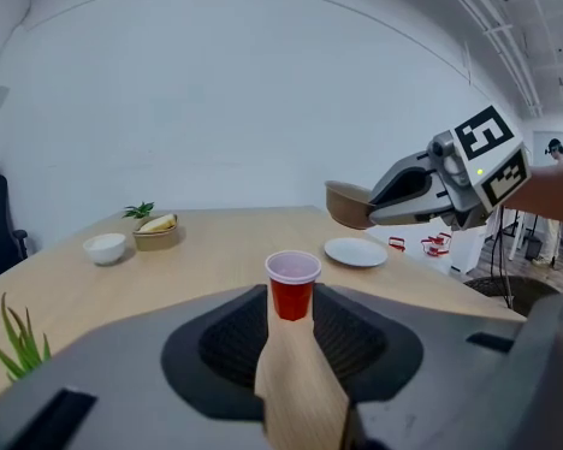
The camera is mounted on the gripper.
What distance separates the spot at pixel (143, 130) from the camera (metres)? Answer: 0.695 m.
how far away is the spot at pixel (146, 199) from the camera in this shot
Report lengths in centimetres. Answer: 80.0 cm.
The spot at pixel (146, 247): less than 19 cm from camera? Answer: Nope.
